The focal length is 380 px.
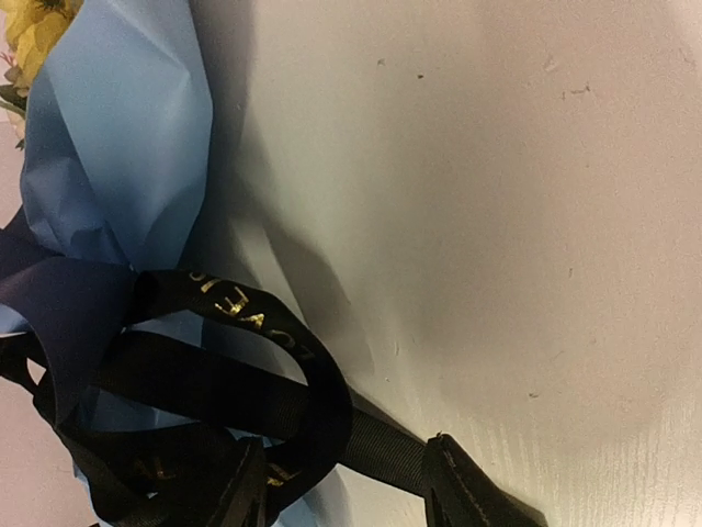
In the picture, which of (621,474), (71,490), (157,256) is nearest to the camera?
(621,474)

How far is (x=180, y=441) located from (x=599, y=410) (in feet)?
0.422

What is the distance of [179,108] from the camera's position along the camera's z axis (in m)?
0.104

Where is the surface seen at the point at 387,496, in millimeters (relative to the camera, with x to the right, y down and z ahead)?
(19, 97, 137)

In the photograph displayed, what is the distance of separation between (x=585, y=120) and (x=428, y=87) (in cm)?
4.0

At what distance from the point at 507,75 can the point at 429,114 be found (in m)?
0.023

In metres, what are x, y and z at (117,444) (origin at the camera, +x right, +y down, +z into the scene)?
(-0.076, 0.061, 0.103)

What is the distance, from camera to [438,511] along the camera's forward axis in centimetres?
8.4

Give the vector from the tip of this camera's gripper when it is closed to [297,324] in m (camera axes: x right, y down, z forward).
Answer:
(-0.016, -0.032, 0.022)

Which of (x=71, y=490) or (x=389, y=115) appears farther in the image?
(x=71, y=490)

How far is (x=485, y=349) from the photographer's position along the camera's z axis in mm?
97

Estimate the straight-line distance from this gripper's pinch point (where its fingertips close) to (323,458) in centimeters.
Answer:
1.9

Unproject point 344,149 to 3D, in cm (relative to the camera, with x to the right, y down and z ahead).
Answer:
(0.1, -3.4, 10.9)

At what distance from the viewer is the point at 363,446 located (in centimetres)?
12.5

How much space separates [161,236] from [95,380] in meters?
0.059

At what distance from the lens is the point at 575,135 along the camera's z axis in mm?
70

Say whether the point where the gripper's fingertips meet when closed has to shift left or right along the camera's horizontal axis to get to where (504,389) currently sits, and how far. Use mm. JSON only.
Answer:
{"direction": "right", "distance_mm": 43}

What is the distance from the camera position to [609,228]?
0.070 metres

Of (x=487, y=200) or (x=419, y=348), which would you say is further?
(x=419, y=348)

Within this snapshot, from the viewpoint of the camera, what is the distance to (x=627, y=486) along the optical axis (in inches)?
2.95

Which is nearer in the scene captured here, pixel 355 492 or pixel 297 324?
pixel 297 324

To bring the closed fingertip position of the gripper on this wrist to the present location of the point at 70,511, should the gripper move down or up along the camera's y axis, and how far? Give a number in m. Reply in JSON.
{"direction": "down", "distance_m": 0.425}

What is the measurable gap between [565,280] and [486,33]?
62 mm

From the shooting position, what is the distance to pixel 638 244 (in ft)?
0.218

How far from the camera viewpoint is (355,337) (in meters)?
0.125

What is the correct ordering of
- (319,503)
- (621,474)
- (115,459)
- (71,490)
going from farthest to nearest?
(71,490)
(319,503)
(115,459)
(621,474)
